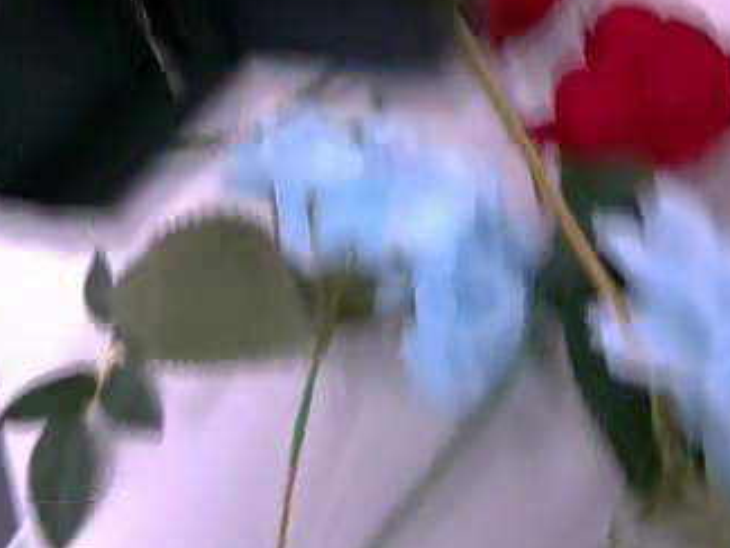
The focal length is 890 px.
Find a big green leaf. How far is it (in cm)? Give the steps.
Position in the image: (64, 470)
Opposite edges: (59, 418), (69, 541)
Span in pixels = √((69 - 59)² + (541 - 418)²) = 123 px
Actual span ≈ 7.0 cm
Depth = focal length · actual span / span in pixels = 890 · 7.0 / 123 = 50.7 cm
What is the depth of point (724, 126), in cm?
31.6
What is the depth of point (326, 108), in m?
0.492
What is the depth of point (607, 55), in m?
0.319
